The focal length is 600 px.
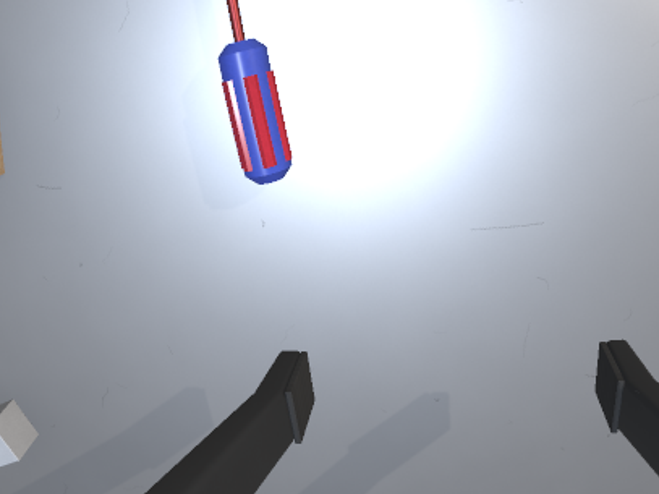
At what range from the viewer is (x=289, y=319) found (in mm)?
198

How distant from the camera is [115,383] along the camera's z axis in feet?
0.715

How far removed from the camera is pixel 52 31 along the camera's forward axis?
174mm

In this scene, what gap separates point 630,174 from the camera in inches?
6.52

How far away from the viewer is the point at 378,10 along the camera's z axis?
0.160 meters

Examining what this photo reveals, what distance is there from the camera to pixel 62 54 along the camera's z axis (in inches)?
6.93
